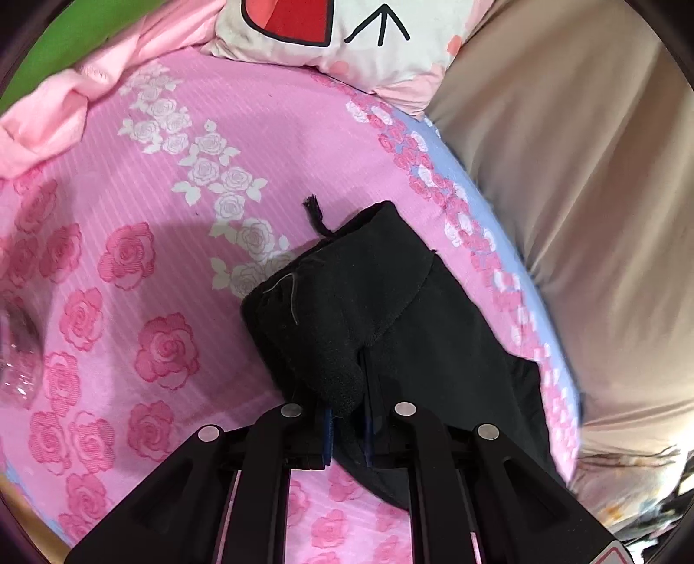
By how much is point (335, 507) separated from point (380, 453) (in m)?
0.137

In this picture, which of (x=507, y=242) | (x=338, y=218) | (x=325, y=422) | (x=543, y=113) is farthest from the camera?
(x=507, y=242)

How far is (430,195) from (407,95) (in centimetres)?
18.5

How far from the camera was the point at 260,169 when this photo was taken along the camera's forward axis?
19.7 centimetres

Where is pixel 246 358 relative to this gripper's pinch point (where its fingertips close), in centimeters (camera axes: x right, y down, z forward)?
(-5.9, 0.5, 1.6)

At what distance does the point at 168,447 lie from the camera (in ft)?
0.335

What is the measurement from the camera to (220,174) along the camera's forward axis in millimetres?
174

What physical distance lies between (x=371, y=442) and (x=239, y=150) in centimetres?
22.4

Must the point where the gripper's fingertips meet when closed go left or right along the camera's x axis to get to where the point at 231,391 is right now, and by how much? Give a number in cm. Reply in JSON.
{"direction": "left", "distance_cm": 6.5}

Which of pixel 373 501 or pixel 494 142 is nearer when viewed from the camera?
pixel 373 501

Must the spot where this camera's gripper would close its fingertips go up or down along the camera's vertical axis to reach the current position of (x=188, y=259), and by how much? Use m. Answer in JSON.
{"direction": "up", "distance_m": 0.054}

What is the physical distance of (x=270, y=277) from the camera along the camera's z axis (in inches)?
6.65

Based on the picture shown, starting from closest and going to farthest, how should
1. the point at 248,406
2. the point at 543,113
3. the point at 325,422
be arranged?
the point at 325,422, the point at 248,406, the point at 543,113

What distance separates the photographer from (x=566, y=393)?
0.537 metres

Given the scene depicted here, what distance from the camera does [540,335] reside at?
476 millimetres

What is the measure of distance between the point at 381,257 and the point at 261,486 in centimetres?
14.1

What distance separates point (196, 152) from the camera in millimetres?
166

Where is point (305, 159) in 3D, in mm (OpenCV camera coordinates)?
(-39, -125, 231)

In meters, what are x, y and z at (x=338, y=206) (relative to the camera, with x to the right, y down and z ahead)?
(-0.007, -0.075, 0.234)

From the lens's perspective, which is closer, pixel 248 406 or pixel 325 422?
pixel 325 422

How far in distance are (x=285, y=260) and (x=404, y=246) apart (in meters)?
0.084

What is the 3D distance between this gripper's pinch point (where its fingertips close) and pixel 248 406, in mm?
66

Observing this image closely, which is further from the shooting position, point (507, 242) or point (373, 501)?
point (507, 242)

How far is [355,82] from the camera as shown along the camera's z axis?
298 mm

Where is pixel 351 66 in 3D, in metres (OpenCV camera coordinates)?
(0.007, -0.299, 0.263)

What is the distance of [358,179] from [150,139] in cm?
20.6

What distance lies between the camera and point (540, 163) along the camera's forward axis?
341mm
